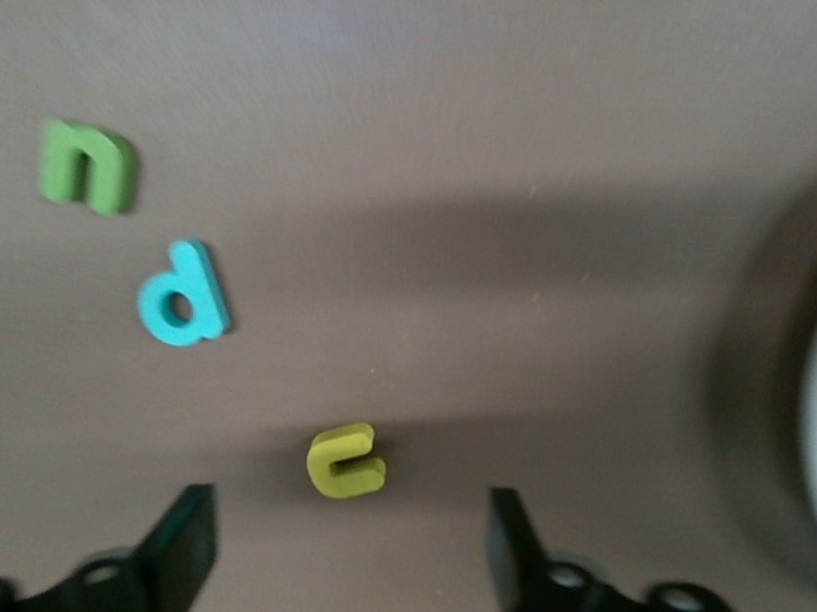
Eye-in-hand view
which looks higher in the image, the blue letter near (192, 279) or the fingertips The blue letter near (192, 279) is higher in the image.
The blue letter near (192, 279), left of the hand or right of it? My answer: left.
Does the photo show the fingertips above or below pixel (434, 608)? In the photo, the fingertips are above pixel (434, 608).
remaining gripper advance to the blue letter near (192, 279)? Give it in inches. About 0.9 inches.
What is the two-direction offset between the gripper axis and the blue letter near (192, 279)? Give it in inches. It's 2.0 inches left and 2.5 inches up.
